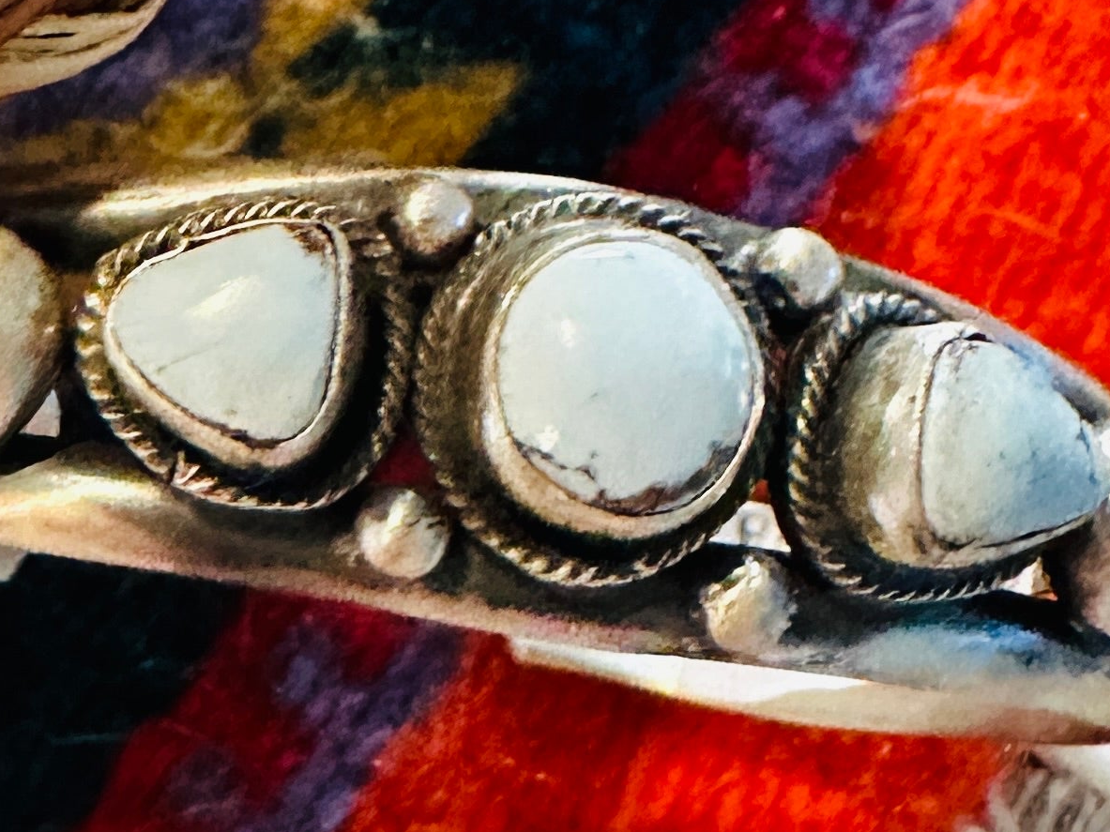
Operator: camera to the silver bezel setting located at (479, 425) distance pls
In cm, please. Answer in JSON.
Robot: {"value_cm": 14.0}
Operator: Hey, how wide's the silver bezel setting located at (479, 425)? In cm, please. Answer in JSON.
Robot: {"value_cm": 1.3}
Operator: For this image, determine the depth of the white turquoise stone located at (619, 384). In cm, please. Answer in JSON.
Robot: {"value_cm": 13.9}
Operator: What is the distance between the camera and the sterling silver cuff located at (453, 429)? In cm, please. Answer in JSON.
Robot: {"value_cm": 14.2}
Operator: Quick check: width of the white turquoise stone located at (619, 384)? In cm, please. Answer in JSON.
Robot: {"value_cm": 1.0}
